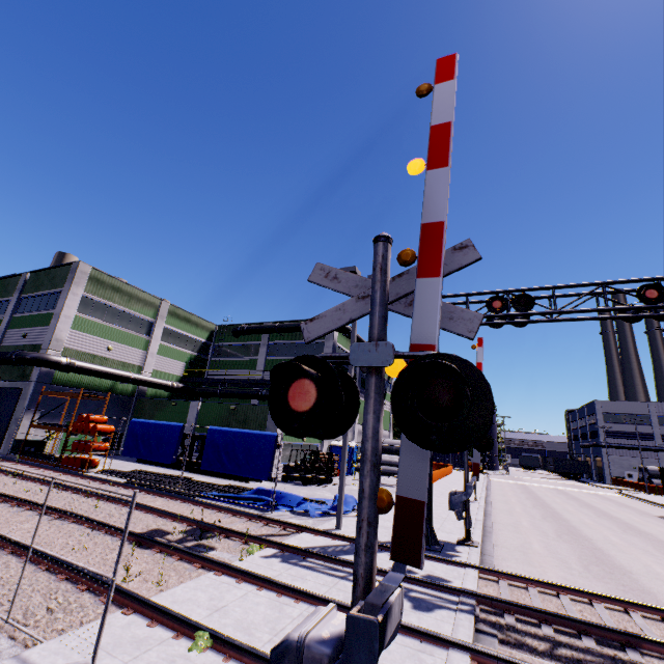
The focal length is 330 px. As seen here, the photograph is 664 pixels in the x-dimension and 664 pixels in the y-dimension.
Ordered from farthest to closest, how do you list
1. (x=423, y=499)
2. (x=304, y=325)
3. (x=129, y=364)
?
(x=129, y=364) → (x=304, y=325) → (x=423, y=499)

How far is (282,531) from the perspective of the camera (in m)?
11.2

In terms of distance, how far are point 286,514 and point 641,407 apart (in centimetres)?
7694

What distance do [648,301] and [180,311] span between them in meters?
37.1

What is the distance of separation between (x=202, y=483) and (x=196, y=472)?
6.55 meters

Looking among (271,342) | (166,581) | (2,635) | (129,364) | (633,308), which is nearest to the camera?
(2,635)

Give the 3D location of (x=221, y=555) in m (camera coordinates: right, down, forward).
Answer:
(-2.92, 5.91, 8.78)

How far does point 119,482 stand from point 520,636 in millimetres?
16104

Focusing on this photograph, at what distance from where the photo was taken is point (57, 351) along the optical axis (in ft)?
83.9

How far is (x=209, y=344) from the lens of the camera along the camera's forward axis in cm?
4012

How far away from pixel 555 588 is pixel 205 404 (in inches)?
991

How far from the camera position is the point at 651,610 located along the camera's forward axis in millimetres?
7648

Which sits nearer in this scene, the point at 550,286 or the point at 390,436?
the point at 550,286

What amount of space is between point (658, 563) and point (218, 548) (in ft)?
52.6

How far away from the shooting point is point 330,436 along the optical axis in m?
3.34

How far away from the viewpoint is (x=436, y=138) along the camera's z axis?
364 cm

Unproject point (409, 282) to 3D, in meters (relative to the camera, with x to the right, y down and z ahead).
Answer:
(0.78, -0.50, 3.37)

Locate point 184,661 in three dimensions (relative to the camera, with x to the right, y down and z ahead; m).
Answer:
(-2.01, 4.49, 4.52)

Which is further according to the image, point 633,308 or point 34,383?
point 34,383

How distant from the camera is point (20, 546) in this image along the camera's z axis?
7.34 m

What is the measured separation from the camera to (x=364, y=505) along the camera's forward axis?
2.70 meters

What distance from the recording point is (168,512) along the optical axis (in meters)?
11.1

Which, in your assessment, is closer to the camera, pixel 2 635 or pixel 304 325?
pixel 304 325
